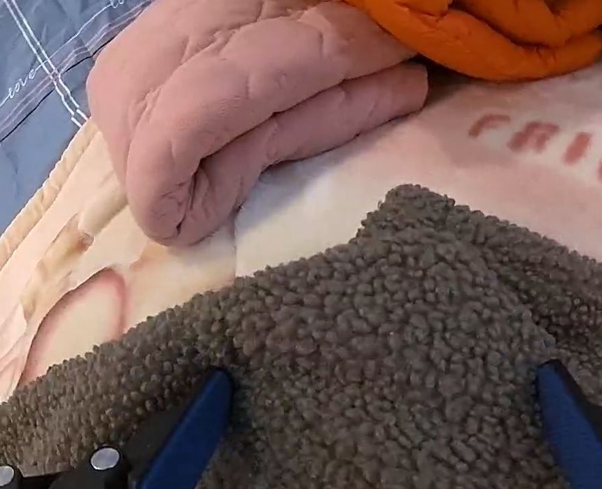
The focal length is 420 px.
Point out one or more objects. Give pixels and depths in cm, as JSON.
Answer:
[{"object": "brown fleece garment", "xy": [389, 429], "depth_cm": 9.9}]

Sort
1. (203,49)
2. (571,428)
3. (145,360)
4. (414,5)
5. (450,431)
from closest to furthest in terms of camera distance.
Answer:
(571,428) < (450,431) < (145,360) < (414,5) < (203,49)

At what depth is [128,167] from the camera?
237mm

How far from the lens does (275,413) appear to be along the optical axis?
11.4 centimetres

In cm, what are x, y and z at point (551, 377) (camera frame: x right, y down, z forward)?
(6.4, 3.5, 9.0)

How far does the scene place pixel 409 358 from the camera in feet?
0.35

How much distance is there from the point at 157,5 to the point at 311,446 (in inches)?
13.39

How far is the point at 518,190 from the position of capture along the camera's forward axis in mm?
185

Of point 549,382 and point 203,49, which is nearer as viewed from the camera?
point 549,382

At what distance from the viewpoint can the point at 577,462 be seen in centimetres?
6.8

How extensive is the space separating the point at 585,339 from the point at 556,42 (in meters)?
0.21

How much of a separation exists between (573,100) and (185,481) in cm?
27.1

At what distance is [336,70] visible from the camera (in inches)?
9.00

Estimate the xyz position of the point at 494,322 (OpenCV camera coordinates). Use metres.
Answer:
(0.053, 0.022, 0.107)

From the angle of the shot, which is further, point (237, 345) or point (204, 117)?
point (204, 117)

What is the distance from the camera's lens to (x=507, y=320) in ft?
0.35

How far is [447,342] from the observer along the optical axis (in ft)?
0.35

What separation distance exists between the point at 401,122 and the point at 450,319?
176 millimetres
